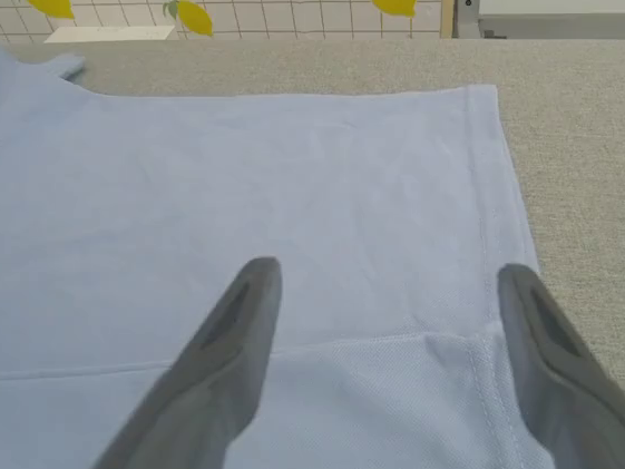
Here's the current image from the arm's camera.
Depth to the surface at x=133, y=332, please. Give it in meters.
Roughly 0.243 meters from the viewpoint.
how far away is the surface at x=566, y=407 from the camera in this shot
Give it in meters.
It's 0.074 meters away.
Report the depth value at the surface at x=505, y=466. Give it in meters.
About 0.184 meters.
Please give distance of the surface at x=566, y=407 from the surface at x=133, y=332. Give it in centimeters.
Around 20.3 centimeters.
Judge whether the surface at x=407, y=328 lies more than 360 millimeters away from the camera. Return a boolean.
false
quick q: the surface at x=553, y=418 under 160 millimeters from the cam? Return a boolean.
true
